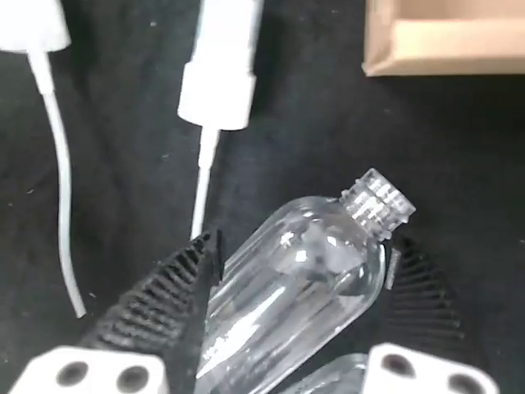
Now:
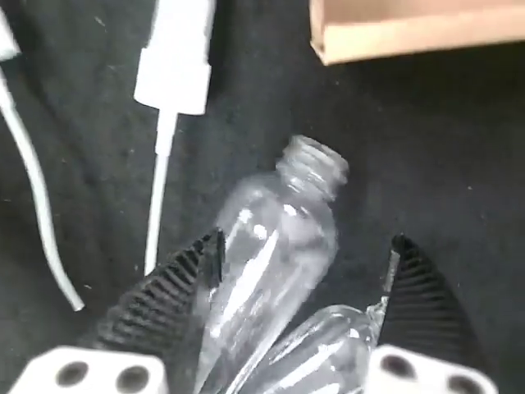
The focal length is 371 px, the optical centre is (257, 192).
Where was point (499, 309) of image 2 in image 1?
out of view
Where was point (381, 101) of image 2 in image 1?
[434, 135]
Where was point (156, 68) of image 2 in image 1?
[205, 72]
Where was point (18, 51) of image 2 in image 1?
[68, 40]
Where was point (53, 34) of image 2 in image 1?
[108, 30]
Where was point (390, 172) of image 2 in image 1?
[434, 212]
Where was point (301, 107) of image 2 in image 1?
[347, 131]
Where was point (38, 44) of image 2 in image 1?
[91, 38]
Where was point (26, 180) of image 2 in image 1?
[54, 172]
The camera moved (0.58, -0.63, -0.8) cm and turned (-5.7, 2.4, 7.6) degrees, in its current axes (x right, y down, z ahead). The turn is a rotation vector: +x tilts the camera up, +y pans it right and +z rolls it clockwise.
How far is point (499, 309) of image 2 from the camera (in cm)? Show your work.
Match in image 1: out of view, so can't triangulate
Estimated depth ~ 15.5 cm
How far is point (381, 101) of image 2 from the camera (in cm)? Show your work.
Match in image 1: (434, 135)
Lens distortion: small
Without the rotation = (434, 135) rotated by (5.7, -2.4, -7.6) degrees = (408, 76)
Shift in x = 408 - 381 = 27 px
Pixels from centre = 408 - 257 = 151 px
Depth = (focal length * move right - pixels from centre * move ahead) / shift = (371 * 0.58 - 151 * (-0.8)) / 27 = (215.18 - (-120.8)) / 27 = 335.98 / 27 = 12.4 cm
